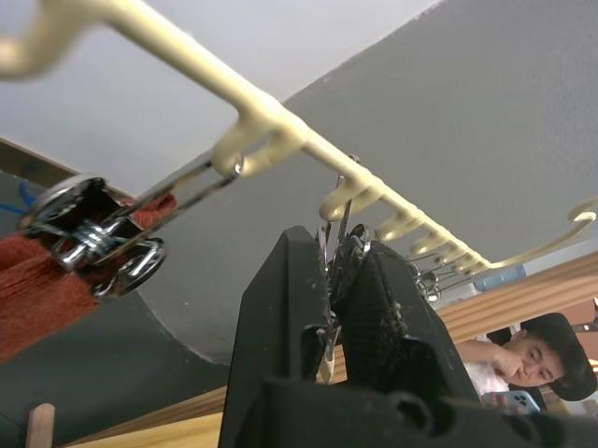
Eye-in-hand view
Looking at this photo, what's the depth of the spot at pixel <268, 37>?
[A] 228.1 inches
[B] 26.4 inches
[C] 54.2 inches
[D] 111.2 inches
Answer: [B] 26.4 inches
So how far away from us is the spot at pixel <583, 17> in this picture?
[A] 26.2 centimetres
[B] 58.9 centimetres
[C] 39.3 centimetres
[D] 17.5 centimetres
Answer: [B] 58.9 centimetres
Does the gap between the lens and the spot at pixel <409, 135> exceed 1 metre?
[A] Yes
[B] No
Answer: [B] No
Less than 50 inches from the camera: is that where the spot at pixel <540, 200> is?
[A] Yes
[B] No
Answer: [A] Yes
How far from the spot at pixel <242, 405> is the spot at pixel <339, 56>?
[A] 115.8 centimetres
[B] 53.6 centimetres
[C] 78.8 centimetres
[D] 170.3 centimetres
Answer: [C] 78.8 centimetres
